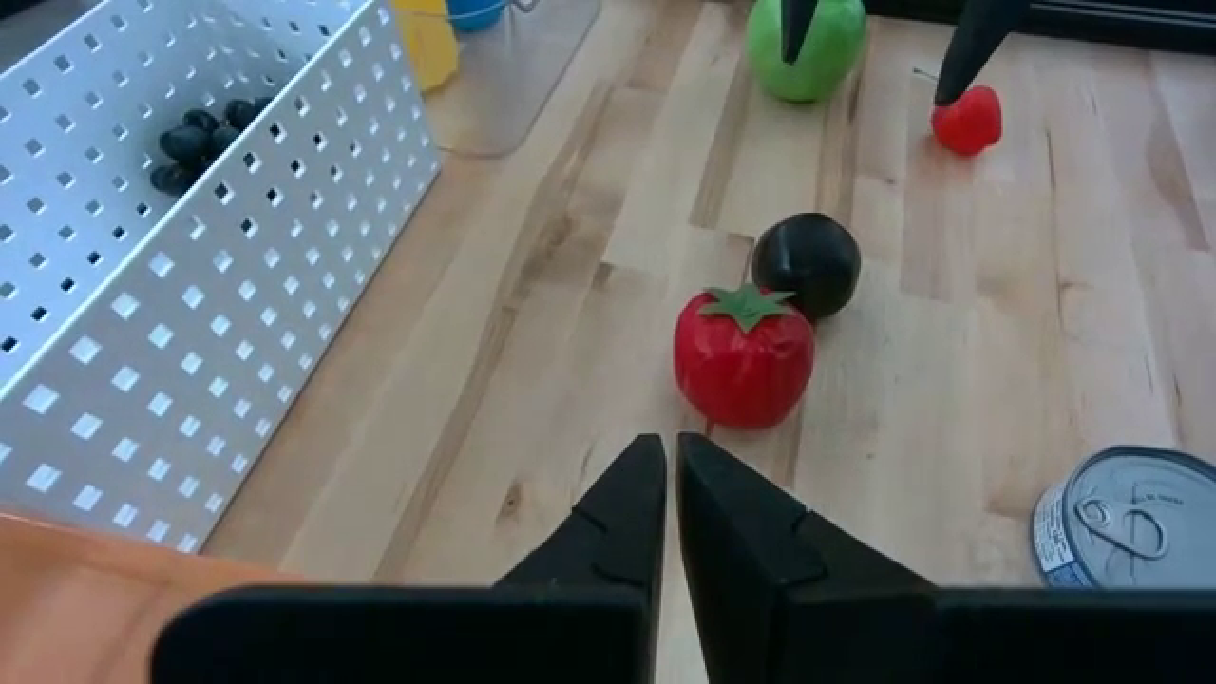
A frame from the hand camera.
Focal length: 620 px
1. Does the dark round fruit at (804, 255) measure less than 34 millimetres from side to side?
No.
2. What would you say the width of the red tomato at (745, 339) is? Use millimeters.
61 millimetres.
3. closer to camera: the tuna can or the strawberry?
The tuna can.
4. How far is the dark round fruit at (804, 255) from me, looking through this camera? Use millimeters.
312 millimetres.
